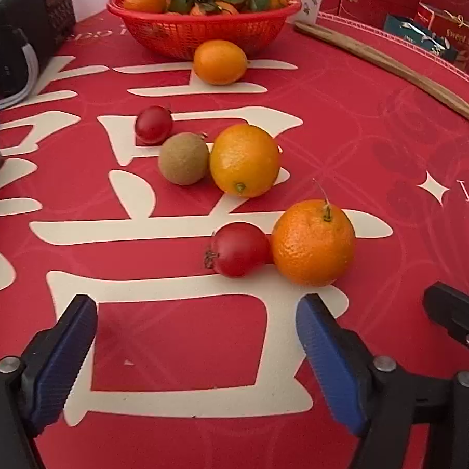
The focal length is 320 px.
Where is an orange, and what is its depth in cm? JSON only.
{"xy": [245, 156], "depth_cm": 13.5}
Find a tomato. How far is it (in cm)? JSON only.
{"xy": [239, 247], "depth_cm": 12.0}
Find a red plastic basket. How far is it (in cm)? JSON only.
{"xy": [176, 36], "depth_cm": 20.5}
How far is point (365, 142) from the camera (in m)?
0.182
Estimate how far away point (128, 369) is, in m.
0.111
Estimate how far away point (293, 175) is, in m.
0.165
